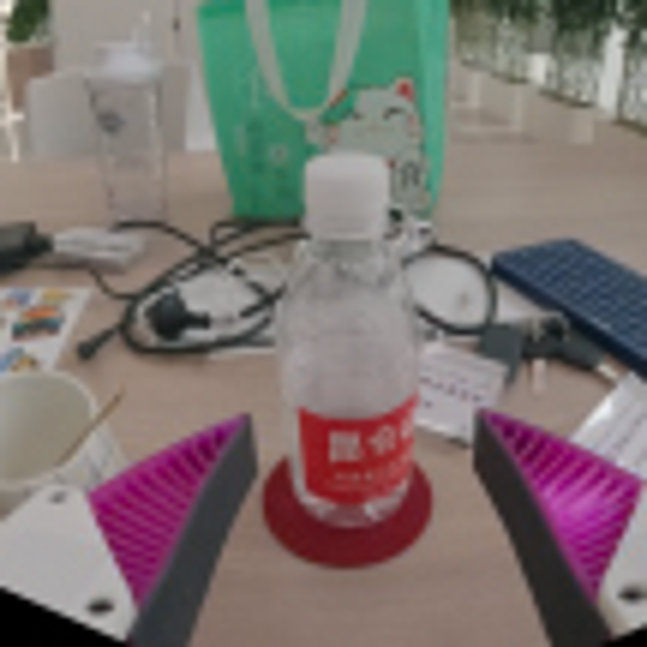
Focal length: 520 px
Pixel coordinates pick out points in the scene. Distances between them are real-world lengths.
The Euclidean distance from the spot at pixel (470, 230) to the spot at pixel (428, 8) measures 0.269 m.
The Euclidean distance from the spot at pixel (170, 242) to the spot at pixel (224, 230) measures 0.063 m.
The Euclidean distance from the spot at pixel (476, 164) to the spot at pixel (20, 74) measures 3.023 m.
